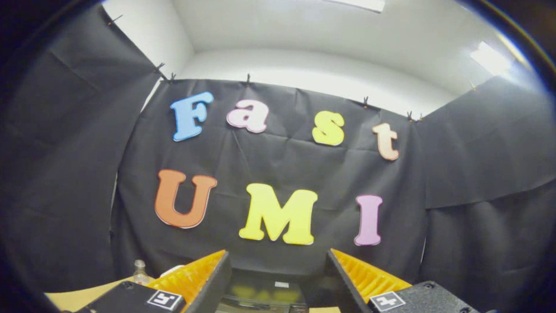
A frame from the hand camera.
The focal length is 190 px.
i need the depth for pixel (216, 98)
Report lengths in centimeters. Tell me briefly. In this image, the depth of pixel (216, 98) is roughly 111.2 centimeters.
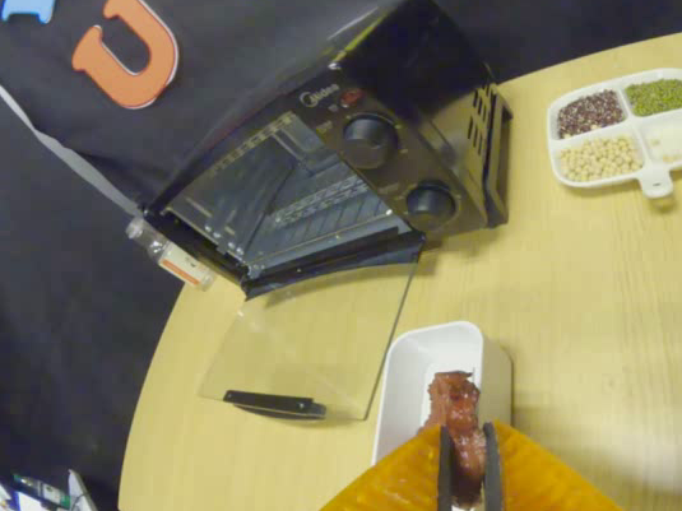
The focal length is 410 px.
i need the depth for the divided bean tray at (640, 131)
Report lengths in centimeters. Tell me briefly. In this image, the depth of the divided bean tray at (640, 131) is roughly 25.0 centimeters.
